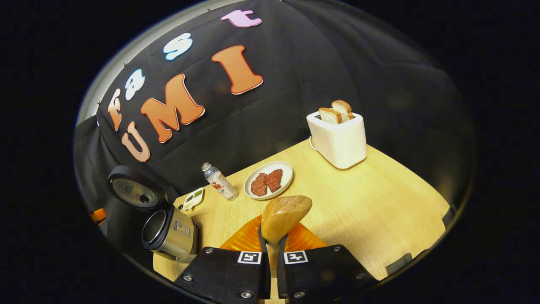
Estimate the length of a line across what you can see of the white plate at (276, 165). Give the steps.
Physical size: about 19.8 cm
Edge pixels: (245, 192), (292, 169)
Size in pixels = sqrt((292 - 245)^2 + (192 - 169)^2) = 52 px
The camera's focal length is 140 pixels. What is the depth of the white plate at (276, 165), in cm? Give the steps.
Depth = focal length * physical size / size in pixels = 140 * 19.8 / 52 = 53.3 cm
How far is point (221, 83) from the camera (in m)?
0.506
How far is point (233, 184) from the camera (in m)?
0.611
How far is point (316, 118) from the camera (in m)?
0.416
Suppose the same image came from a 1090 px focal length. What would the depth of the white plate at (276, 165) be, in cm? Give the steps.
Depth = focal length * physical size / size in pixels = 1090 * 19.8 / 52 = 415.0 cm
